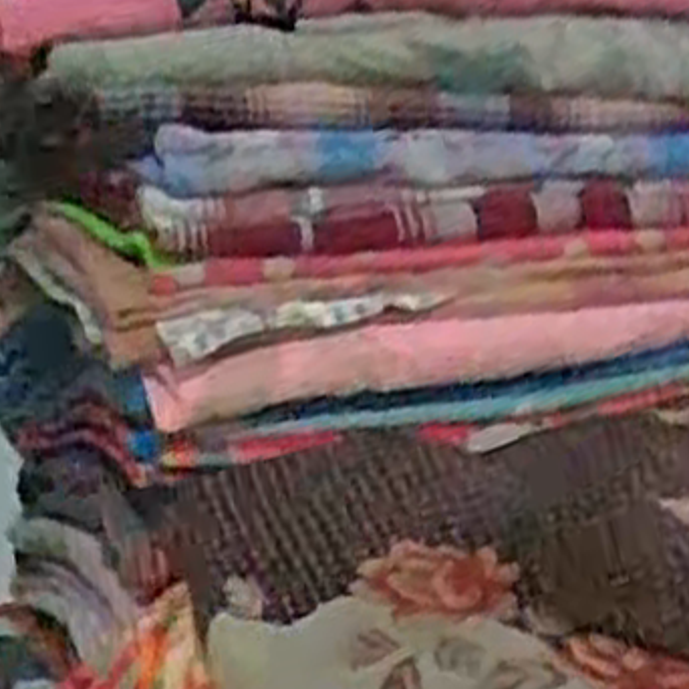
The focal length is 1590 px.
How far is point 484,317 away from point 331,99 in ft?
0.466

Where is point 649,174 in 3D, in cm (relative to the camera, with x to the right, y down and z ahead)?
(17.0, -9.4, 89.4)

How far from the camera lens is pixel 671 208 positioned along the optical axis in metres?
0.902

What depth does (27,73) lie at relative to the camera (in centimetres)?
76.8

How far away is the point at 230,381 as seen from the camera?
817 millimetres

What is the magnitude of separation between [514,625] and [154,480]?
0.950 feet

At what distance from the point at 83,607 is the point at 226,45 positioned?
0.353 meters

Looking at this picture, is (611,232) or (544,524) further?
(611,232)

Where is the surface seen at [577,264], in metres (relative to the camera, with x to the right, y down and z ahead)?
(0.128, -0.044, 0.882)

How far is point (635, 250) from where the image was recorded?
2.941ft

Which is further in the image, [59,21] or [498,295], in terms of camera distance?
[498,295]

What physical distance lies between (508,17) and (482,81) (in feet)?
0.126

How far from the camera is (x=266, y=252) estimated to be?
81.8cm

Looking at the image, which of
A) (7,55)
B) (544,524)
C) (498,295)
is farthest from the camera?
(498,295)

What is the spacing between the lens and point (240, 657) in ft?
2.021

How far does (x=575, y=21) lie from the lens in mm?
882

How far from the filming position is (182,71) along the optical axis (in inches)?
31.19

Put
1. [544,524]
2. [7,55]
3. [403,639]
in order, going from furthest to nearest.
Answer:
[7,55] > [544,524] > [403,639]

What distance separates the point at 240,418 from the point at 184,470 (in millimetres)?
40

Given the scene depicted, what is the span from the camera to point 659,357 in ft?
3.019

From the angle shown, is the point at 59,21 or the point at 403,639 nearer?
the point at 403,639

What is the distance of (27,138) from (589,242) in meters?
0.304

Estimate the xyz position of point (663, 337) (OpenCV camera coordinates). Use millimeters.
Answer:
(185, -4, 918)
